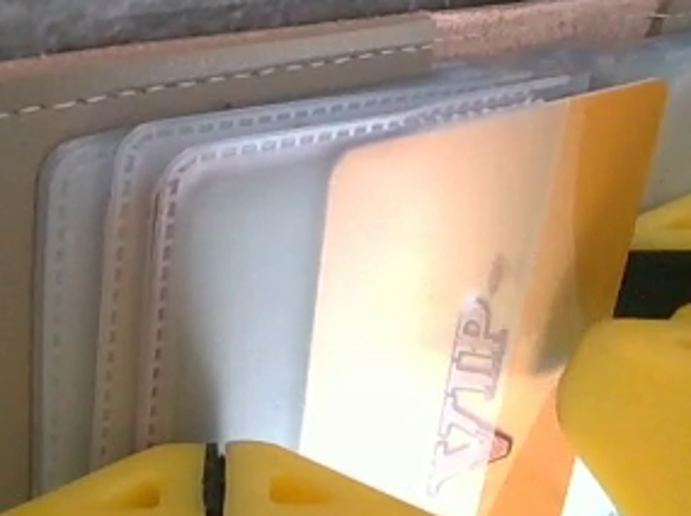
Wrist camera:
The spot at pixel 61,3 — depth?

7.2 cm

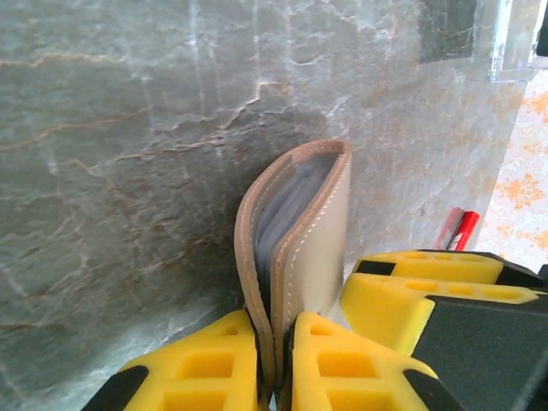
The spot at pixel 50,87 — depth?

6.3 cm

